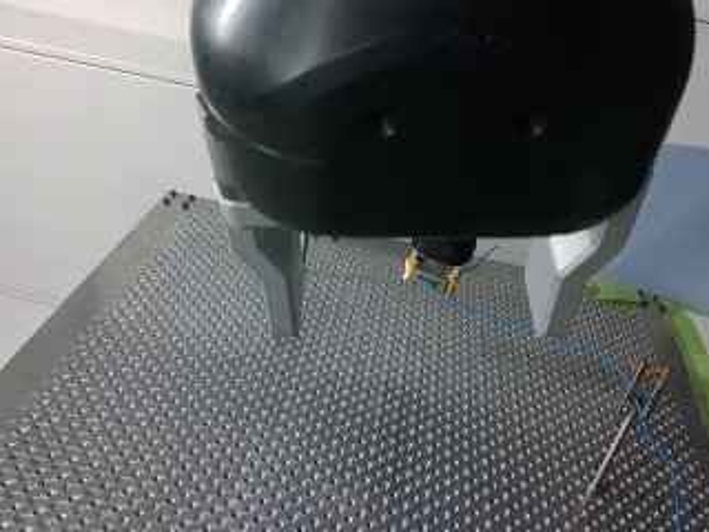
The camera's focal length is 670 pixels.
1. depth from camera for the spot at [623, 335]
~96.6 cm
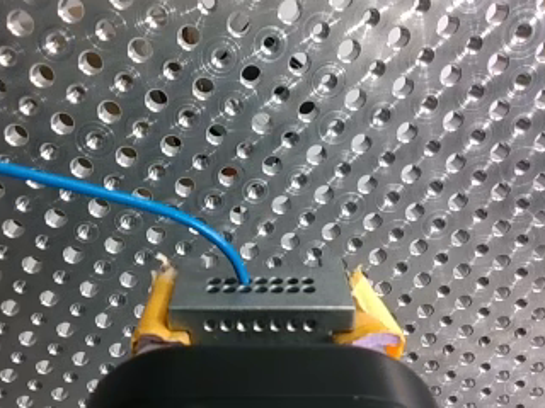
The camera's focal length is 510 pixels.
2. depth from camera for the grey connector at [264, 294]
~11.6 cm
